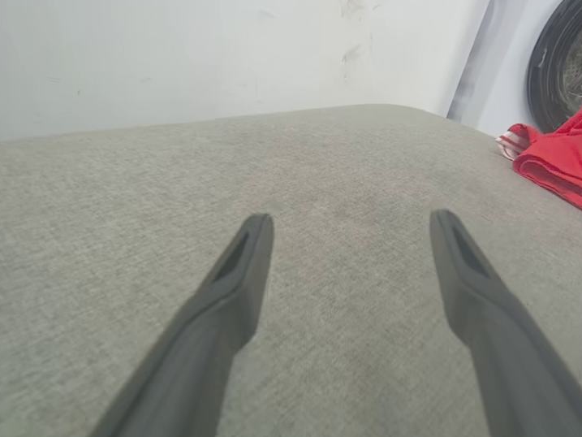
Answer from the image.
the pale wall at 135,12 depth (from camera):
17.8in.
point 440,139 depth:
15.6in.
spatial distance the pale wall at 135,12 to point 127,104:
4.1in.
